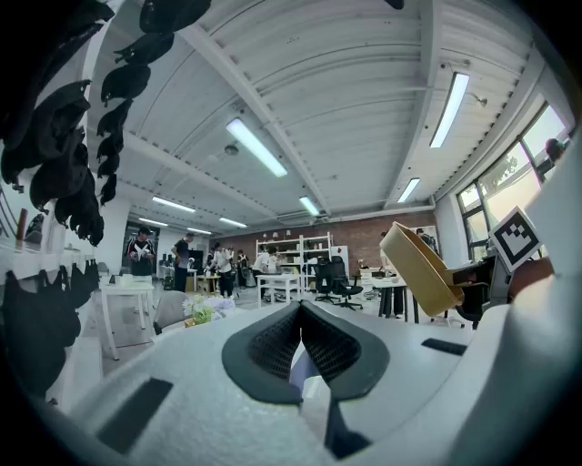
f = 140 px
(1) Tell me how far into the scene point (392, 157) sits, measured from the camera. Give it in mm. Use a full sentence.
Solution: Relative to the camera, point (392, 157) sits at a depth of 2091 mm.
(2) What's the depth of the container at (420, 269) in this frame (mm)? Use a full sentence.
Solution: The container at (420, 269) lies at roughly 142 mm from the camera.
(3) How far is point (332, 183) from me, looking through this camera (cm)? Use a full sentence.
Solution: The camera is separated from point (332, 183) by 313.1 cm.
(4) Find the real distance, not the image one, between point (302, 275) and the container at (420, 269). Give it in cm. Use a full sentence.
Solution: The straight-line distance between point (302, 275) and the container at (420, 269) is 442.7 cm.
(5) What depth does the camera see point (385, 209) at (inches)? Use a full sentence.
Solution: The camera sees point (385, 209) at a depth of 164.8 in.
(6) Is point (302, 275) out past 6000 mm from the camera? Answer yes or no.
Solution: No.
